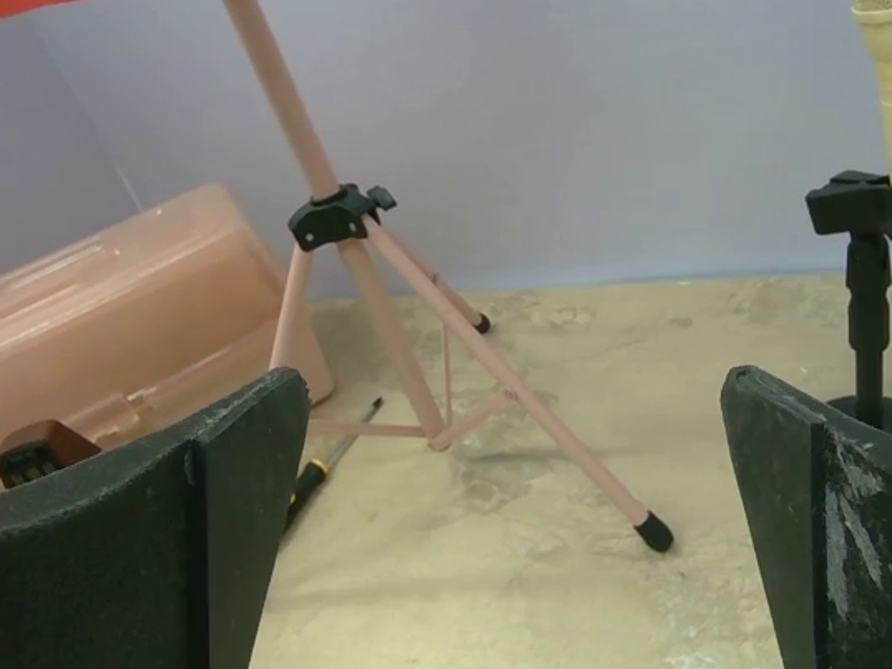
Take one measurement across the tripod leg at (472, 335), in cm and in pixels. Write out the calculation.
Real size ≈ 30.6 cm
Opposite edges: (366, 220), (668, 547)
Size in the image = √((668 - 366)² + (547 - 220)²) = 445 px
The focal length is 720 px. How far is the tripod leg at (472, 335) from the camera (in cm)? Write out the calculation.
Depth = focal length × real size / size in the image = 720 × 30.6 / 445 = 49.5 cm
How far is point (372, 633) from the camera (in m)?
0.517
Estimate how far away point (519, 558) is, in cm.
53.8
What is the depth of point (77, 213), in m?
0.929
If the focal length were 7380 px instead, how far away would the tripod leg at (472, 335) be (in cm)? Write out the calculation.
Depth = focal length × real size / size in the image = 7380 × 30.6 / 445 = 507.5 cm
